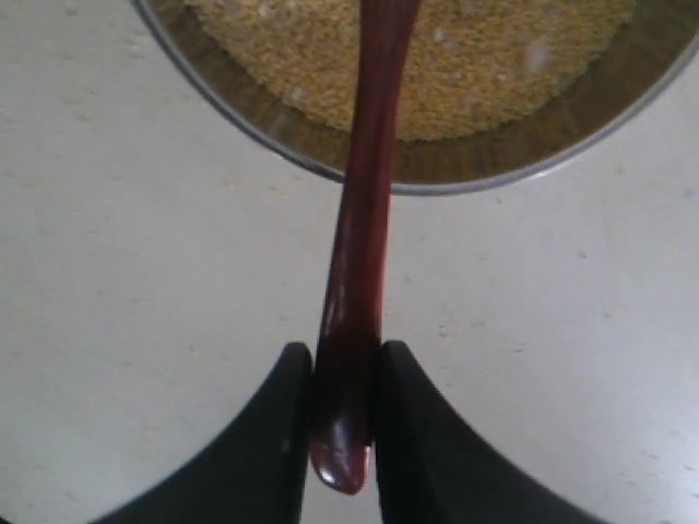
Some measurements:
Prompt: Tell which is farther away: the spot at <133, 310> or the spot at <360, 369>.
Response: The spot at <133, 310>.

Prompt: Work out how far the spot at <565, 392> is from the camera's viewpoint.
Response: 24.7 cm.

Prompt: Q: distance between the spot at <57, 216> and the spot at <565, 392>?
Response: 22.5 cm.

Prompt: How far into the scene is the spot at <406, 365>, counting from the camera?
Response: 10.6 cm.

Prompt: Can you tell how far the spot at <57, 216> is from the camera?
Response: 19.8 cm.

